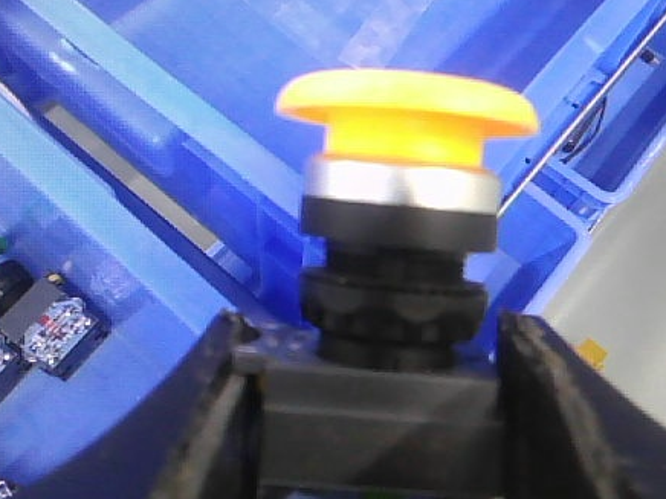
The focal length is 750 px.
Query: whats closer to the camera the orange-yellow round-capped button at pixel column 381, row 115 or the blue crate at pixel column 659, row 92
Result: the orange-yellow round-capped button
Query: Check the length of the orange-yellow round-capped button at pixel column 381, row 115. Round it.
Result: 3cm
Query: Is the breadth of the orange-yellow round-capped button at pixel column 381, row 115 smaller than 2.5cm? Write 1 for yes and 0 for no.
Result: 1
